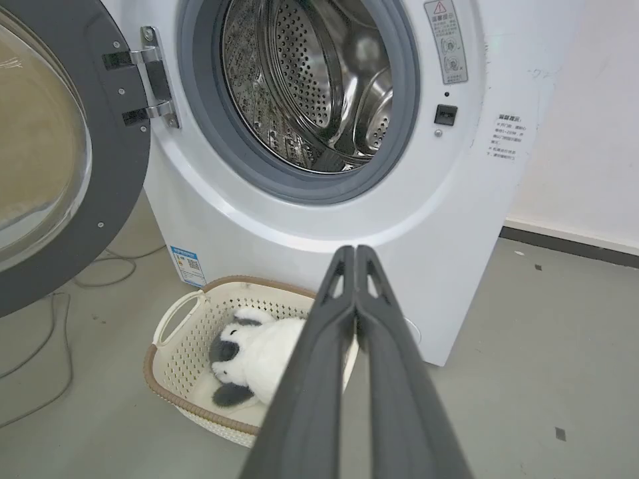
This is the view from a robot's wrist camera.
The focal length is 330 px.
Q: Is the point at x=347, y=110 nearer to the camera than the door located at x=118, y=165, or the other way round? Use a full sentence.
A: Of the point at x=347, y=110 and the door located at x=118, y=165, the one nearer the lens is the door located at x=118, y=165.
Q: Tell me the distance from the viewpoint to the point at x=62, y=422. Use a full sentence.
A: Along the camera's viewing axis, the point at x=62, y=422 is 57.9 cm out.
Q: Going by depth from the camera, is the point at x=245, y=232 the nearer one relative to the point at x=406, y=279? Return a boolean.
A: false
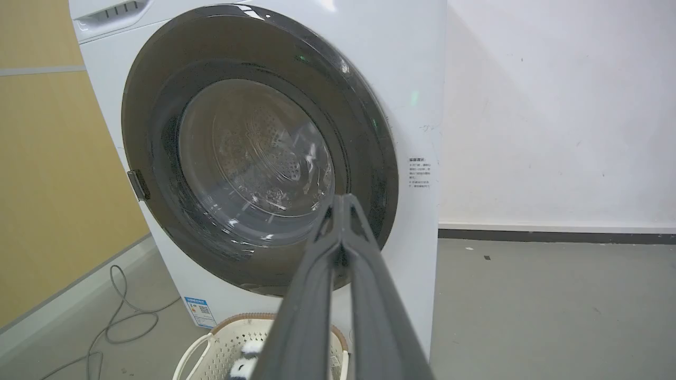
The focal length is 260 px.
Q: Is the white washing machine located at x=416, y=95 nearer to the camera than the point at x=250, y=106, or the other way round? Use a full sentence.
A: Of the white washing machine located at x=416, y=95 and the point at x=250, y=106, the one nearer the lens is the white washing machine located at x=416, y=95.
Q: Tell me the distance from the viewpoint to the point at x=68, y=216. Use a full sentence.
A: Along the camera's viewing axis, the point at x=68, y=216 is 84.7 cm out.
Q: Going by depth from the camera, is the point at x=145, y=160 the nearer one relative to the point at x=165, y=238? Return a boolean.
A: true
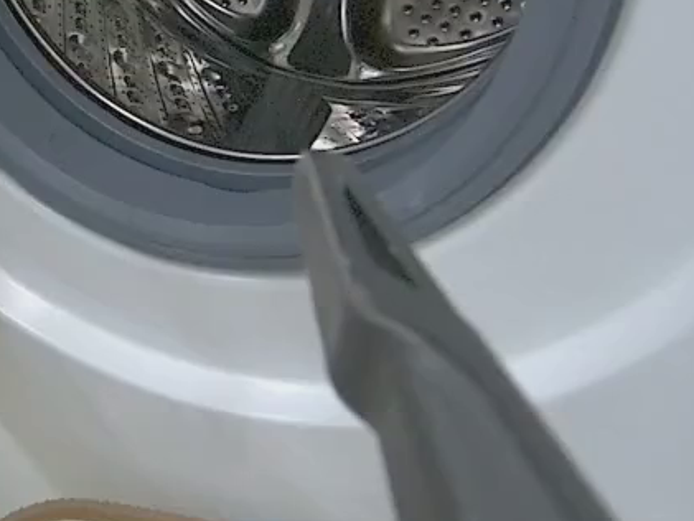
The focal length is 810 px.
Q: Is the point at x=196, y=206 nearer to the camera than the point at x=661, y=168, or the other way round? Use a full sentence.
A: Of the point at x=196, y=206 and the point at x=661, y=168, the one nearer the lens is the point at x=661, y=168.
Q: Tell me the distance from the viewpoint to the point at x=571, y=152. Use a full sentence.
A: Along the camera's viewing axis, the point at x=571, y=152 is 33.0 cm out.
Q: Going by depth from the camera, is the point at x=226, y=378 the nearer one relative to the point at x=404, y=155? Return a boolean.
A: false
